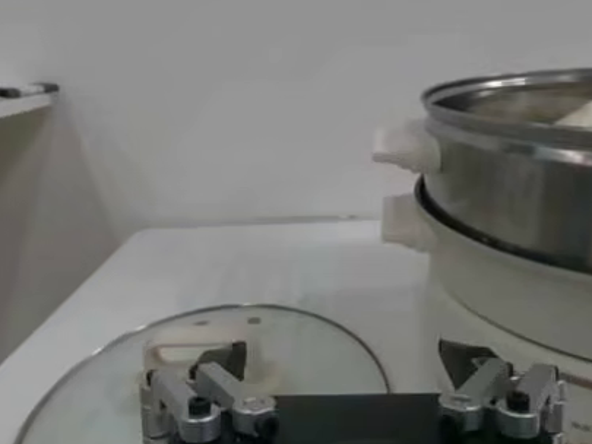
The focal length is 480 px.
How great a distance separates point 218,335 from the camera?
35.2 centimetres

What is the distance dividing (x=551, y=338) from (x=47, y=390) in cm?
39.4

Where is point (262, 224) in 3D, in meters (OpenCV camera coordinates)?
(-0.050, 0.004, 0.728)

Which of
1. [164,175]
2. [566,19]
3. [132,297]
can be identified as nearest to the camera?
[132,297]

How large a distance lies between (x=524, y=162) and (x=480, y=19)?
0.448 m

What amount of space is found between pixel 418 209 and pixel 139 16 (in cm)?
49.4

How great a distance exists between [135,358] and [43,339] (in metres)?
0.116

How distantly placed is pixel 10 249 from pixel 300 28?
0.566 metres

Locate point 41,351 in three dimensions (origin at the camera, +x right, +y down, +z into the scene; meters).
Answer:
(-0.244, 0.125, 0.468)

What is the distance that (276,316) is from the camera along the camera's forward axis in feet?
1.583

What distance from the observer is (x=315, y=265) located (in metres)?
0.591

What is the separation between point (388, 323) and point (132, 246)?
15.61 inches

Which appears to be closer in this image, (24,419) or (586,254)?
(586,254)

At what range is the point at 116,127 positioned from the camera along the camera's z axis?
703 millimetres

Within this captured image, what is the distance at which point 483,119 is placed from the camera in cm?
25.9

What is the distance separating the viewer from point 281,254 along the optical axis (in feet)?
2.051

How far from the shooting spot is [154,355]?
0.354m

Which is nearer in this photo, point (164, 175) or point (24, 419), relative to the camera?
point (24, 419)

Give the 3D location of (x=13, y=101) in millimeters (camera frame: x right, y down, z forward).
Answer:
(-352, -150, 618)

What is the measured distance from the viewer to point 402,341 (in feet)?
1.427

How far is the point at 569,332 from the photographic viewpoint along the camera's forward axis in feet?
0.841

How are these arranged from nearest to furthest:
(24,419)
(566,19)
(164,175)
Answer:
(24,419), (566,19), (164,175)

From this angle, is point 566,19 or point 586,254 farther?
point 566,19
